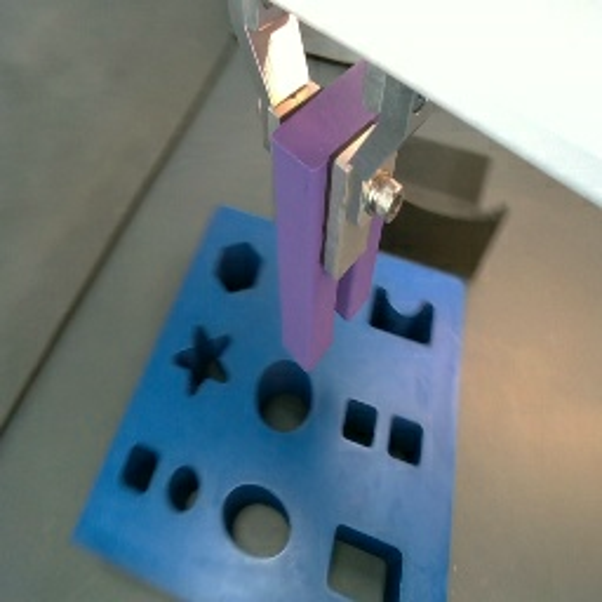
distance from camera to the blue block at <259, 447>? Tell me briefly.
Answer:
25.5 cm from the camera.
